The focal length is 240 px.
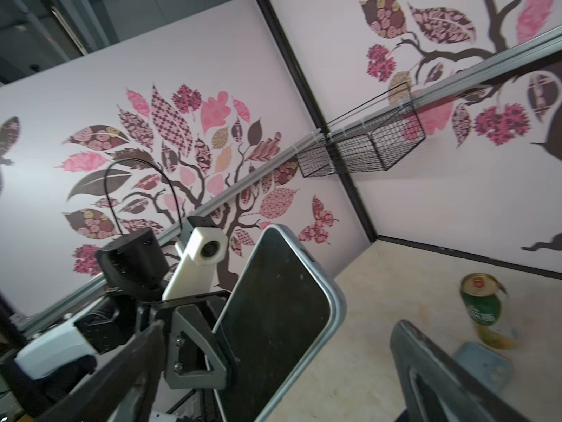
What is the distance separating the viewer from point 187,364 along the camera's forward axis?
0.733 feet

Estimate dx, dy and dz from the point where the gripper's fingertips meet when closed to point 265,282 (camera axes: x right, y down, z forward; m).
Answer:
(-0.009, 0.000, 0.071)

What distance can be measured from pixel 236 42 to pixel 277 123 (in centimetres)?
27.9

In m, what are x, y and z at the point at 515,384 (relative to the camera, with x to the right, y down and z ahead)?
(0.368, 0.254, 0.388)

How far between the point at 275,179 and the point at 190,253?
62.2cm

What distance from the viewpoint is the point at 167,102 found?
0.700 metres

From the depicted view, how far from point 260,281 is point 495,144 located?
58.8cm

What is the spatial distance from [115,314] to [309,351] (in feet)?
0.902

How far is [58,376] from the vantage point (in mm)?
373

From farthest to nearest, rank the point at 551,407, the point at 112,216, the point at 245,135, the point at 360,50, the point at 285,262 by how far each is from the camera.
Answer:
the point at 245,135 > the point at 112,216 > the point at 360,50 > the point at 551,407 > the point at 285,262

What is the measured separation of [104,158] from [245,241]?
0.471 meters

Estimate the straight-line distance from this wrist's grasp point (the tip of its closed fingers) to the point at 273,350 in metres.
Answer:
0.074

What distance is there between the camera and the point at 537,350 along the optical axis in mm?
408

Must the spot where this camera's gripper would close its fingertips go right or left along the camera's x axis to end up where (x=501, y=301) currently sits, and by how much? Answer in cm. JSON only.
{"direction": "right", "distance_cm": 36.5}

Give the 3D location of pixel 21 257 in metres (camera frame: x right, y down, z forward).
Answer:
(-0.662, 0.110, 0.596)

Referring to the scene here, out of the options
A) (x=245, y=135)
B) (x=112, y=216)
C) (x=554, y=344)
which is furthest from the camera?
(x=245, y=135)

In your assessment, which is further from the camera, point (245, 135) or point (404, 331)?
point (245, 135)

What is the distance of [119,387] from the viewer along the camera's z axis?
70 mm

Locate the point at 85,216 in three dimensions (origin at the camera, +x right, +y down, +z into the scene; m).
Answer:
(-0.537, 0.013, 0.641)

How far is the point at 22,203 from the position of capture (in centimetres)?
59.2

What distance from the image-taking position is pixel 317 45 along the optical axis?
0.711 meters

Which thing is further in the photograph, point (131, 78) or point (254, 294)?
point (131, 78)

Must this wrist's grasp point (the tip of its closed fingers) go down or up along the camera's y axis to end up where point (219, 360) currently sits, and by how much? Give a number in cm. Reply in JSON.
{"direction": "down", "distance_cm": 6.5}

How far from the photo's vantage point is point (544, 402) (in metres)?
0.357

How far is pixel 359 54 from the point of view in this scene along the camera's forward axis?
0.616m

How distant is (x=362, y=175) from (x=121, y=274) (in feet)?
2.589

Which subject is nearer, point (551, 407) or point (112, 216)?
point (551, 407)
